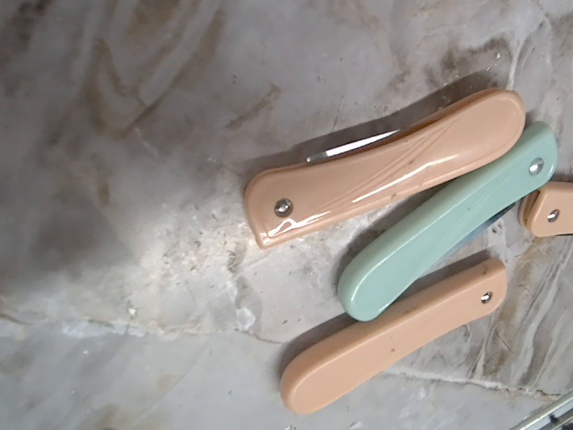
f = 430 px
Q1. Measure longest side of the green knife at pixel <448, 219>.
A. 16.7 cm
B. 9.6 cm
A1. B.

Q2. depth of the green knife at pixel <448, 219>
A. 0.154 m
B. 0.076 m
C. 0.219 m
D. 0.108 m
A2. A.

